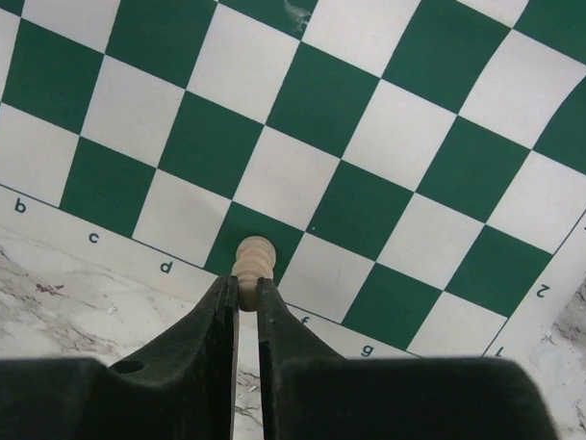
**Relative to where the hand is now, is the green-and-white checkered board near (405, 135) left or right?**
With respect to the fingers, the green-and-white checkered board is located on the right.

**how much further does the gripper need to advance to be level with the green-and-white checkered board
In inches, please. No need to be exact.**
In the gripper's forward direction, the gap from the tips to the green-and-white checkered board measures 3 in.

